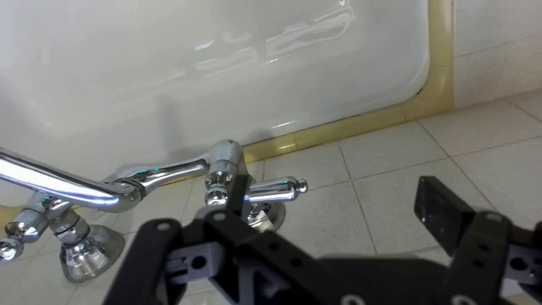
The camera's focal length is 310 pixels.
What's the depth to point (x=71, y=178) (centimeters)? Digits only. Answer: 25.0
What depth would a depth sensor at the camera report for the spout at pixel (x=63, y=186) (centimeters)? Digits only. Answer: 24.6
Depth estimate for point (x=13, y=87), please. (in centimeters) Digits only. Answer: 56.2
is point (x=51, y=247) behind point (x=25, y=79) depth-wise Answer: No.
